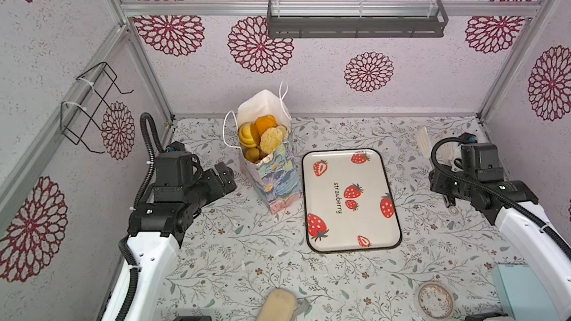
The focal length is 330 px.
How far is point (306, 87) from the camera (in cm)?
120.2
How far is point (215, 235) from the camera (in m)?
0.945
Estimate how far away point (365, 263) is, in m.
0.893
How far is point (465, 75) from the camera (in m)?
1.157
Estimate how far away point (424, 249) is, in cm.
92.0
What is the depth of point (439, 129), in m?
1.211
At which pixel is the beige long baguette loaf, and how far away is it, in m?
(276, 310), 0.792 m
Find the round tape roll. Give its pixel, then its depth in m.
(434, 302), 0.832 m
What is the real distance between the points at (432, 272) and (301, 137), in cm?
59.6
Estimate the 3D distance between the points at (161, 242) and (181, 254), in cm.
46.7
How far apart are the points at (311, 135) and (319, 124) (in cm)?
6.1
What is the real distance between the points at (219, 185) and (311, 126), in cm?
57.4
